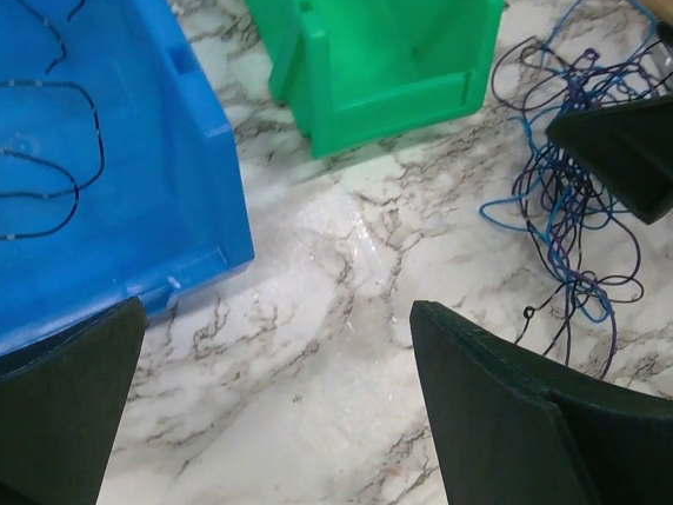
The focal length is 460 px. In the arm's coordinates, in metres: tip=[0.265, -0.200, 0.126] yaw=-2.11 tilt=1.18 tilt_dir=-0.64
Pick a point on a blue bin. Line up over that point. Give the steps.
Blue bin: at (157, 230)
Spot straight below the gripper: (239, 346)
Offset right in the picture ≈ -0.048 m
Offset up in the picture ≈ 0.061 m
Picture right, in the arm's axes = (cos(yaw), sin(yaw)) = (cos(-2.11), sin(-2.11)) = (-0.513, -0.858)
Picture up, in the arm's axes = (-sin(yaw), cos(yaw)) = (0.858, -0.513)
Move = offset right × picture right + offset up × picture up = -0.048 × (-0.513, -0.858) + 0.061 × (0.858, -0.513) = (0.077, 0.010) m
Target = tip + move = (0.265, -0.200) + (0.077, 0.010) = (0.342, -0.190) m
Distance to move = √(0.077² + 0.010²) = 0.078 m
Already lined up (within 0.02 m)? 0.078 ≥ 0.02, so no
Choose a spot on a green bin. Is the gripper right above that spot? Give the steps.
Green bin: at (381, 53)
Spot straight below the gripper: (239, 346)
Offset right in the picture ≈ 0.089 m
Offset up in the picture ≈ 0.200 m
Picture right, in the arm's axes = (cos(yaw), sin(yaw)) = (cos(-2.11), sin(-2.11)) = (-0.513, -0.858)
Picture up, in the arm's axes = (-sin(yaw), cos(yaw)) = (0.858, -0.513)
Move = offset right × picture right + offset up × picture up = 0.089 × (-0.513, -0.858) + 0.200 × (0.858, -0.513) = (0.126, -0.179) m
Target = tip + move = (0.265, -0.200) + (0.126, -0.179) = (0.391, -0.379) m
Distance to move = √(0.126² + (-0.179)²) = 0.219 m
Lined up (within 0.02 m)? 0.219 ≥ 0.02, so no
